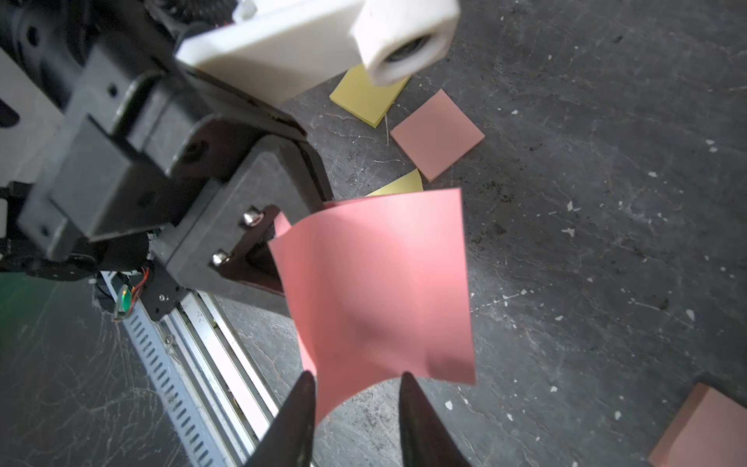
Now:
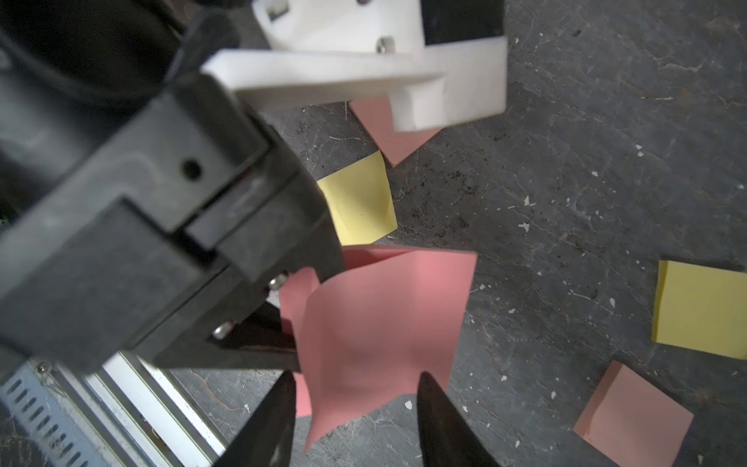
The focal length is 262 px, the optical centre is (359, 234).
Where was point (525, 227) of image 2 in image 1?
[570, 232]
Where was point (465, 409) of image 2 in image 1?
[509, 417]
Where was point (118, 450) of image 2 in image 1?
[210, 412]
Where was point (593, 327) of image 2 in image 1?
[666, 341]
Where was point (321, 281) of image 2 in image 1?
moved
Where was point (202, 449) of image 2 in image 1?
[270, 421]
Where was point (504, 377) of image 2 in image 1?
[554, 388]
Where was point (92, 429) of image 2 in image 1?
[194, 392]
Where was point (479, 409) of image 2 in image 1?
[527, 420]
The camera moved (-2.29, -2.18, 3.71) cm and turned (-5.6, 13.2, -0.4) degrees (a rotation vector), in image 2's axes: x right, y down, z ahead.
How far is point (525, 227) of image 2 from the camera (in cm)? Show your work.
Same point in image 1: (570, 232)
Lens distortion: small
With the camera's turn undone = (570, 232) rotated by (5.6, -13.2, 0.4) degrees = (486, 209)
Shift in x = 486 - 525 = -39 px
Pixels from centre = 486 - 359 = 127 px
Depth = (focal length * move right - pixels from centre * move ahead) / shift = (262 * (-2.29) - 127 * 3.71) / (-39) = (-599.98 - 471.17) / (-39) = -1071.15 / (-39) = 27.5 cm
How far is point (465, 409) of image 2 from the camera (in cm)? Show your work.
Same point in image 1: (509, 417)
Lens distortion: small, but non-square pixels can throw off triangulation
Estimated depth ~ 26.0 cm
